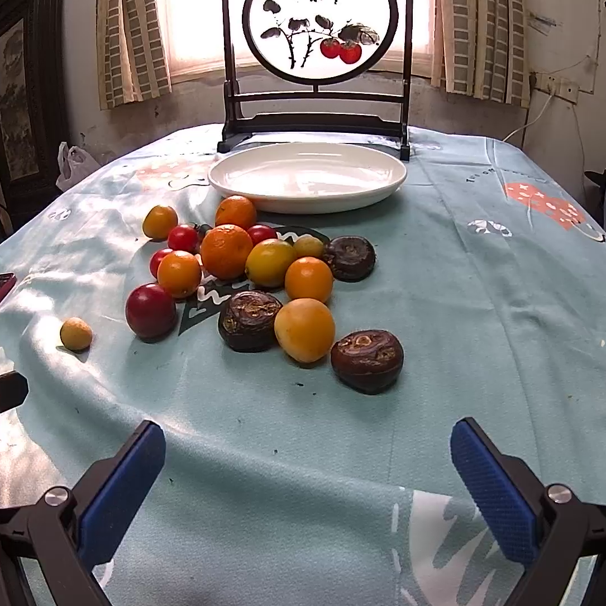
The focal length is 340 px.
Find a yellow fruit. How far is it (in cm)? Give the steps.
Pixel: (303, 324)
Opposite edges: (295, 300), (315, 361)
Apparent size = sqrt((315 - 295)^2 + (361 - 300)^2) = 64 px
Actual size ≈ 3.9 cm
Depth = focal length * actual size / apparent size = 340 * 3.9 / 64 = 20.7 cm
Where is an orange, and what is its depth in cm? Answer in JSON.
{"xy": [225, 248], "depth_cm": 26.7}
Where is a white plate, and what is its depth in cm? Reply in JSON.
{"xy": [296, 177], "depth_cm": 44.7}
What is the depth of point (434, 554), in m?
0.116
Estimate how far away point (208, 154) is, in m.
0.578
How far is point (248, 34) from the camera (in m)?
0.497
